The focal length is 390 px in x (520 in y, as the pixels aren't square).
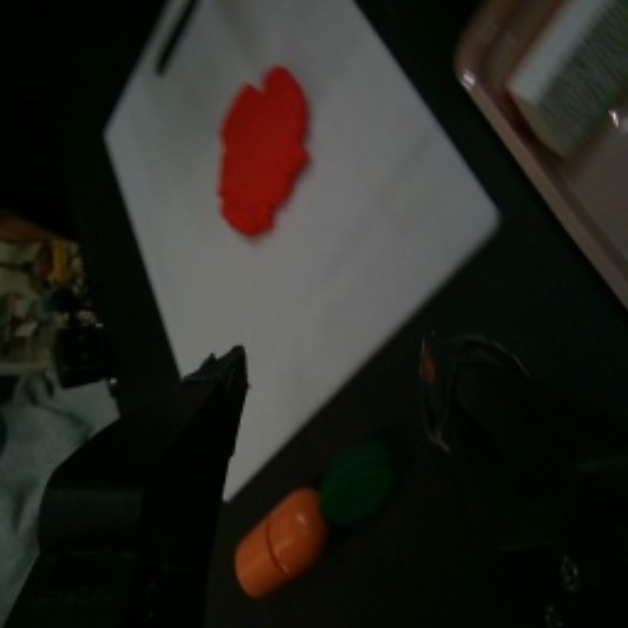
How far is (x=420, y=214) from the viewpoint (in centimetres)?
25.5

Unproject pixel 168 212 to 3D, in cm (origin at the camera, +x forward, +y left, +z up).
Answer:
(40.4, 15.6, 7.9)

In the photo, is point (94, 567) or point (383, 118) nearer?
point (94, 567)

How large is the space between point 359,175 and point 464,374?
0.19m

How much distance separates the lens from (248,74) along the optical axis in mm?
353

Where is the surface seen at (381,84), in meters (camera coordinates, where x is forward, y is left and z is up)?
(0.278, -0.047, 0.123)

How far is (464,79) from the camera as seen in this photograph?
231mm

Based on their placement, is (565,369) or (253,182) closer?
(565,369)

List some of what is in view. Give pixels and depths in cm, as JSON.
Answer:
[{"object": "white board", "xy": [344, 222], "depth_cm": 28.6}]

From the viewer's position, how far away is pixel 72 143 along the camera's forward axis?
537 millimetres

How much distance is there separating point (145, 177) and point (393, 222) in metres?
0.30

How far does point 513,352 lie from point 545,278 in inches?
1.38

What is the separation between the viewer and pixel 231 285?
344 millimetres

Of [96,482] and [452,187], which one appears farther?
[452,187]

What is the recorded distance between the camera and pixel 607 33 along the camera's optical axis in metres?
0.17

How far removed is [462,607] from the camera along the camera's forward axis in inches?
8.78

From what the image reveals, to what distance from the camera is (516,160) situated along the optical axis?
0.737ft

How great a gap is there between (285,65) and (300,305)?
0.518 ft
